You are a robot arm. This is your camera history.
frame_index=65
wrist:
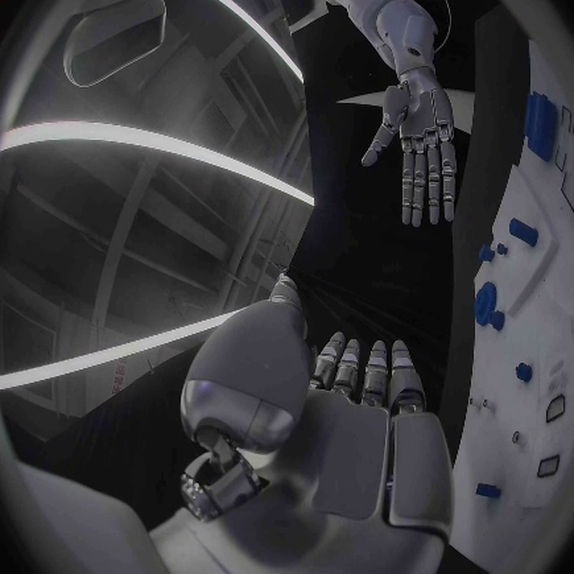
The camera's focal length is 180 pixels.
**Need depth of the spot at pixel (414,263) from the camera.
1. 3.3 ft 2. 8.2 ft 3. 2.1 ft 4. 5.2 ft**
1

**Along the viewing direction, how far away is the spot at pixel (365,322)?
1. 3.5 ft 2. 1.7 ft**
1

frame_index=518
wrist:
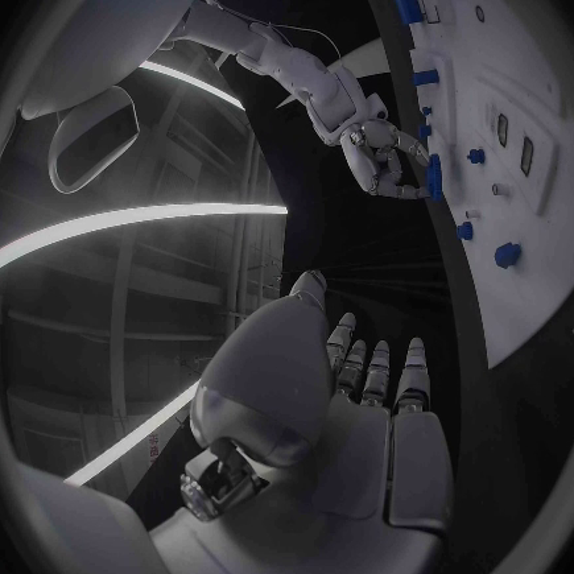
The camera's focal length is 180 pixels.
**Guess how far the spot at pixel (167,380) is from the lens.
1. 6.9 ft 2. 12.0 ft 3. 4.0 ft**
1

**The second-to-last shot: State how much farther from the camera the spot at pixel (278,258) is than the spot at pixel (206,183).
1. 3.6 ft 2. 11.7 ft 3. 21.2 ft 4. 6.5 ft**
1

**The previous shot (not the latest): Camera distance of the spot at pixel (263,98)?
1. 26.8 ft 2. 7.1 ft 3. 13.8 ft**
2

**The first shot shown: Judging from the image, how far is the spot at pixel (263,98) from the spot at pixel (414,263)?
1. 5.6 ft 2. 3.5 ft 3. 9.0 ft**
3

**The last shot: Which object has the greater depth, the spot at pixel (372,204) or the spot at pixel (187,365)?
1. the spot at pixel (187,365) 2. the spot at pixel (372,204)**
1

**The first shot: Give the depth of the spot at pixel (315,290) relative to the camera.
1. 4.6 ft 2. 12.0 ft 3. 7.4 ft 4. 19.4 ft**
1

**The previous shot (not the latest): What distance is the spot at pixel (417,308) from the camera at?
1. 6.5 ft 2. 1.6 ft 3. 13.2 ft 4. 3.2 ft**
4

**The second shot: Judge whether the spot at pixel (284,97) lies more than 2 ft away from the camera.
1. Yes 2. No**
1

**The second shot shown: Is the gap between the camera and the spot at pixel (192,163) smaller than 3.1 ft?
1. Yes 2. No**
2

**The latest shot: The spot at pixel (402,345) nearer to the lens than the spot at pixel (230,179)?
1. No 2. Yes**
2

